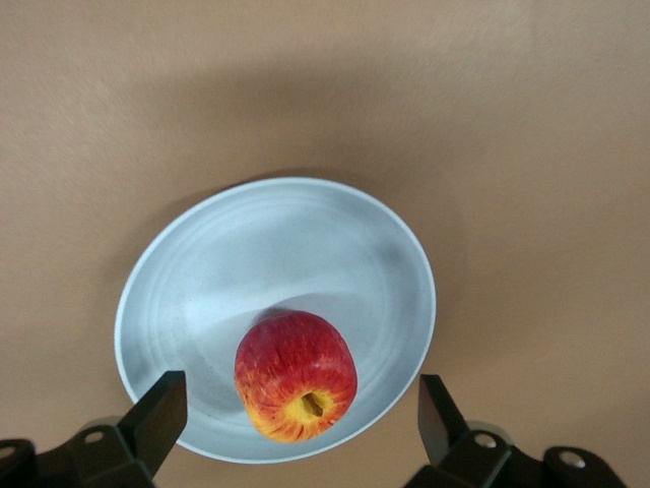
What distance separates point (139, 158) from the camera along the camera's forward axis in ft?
0.706

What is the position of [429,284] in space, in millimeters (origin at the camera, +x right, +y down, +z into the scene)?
(67, 24, 262)

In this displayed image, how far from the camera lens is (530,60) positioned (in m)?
0.256

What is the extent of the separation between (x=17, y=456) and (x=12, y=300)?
0.546 ft

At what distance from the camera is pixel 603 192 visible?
30.7cm

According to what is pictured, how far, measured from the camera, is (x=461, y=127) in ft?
0.849

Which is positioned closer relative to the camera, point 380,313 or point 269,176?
point 269,176

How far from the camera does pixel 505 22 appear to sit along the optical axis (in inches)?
9.60

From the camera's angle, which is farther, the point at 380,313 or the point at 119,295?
the point at 380,313

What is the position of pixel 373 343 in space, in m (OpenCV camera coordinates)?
(0.032, 0.068, 0.284)

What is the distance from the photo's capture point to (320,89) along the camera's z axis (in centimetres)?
22.8

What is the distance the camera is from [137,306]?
8.85 inches

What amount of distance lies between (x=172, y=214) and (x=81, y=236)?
0.051 meters

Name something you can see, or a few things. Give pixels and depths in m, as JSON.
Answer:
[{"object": "light blue plate", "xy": [274, 244], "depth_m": 0.244}, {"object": "red apple", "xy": [296, 374], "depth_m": 0.208}]

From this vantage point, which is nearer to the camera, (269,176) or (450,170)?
(269,176)

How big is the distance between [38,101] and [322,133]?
0.148m

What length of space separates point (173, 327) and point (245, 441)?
0.325 ft

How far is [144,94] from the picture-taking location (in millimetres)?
206
